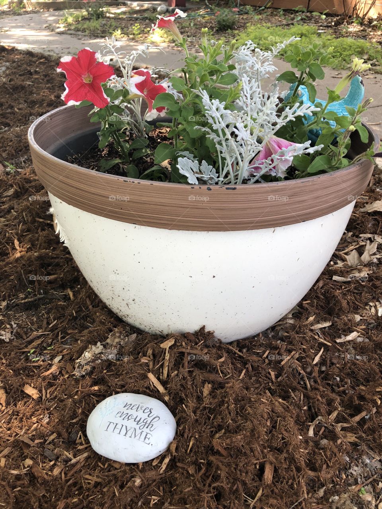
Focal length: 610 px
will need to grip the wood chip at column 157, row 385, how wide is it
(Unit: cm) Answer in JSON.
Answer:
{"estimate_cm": 0.8}
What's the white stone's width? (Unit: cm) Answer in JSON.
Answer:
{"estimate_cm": 9.9}
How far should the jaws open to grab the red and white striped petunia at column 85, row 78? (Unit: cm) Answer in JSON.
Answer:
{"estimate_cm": 6.4}
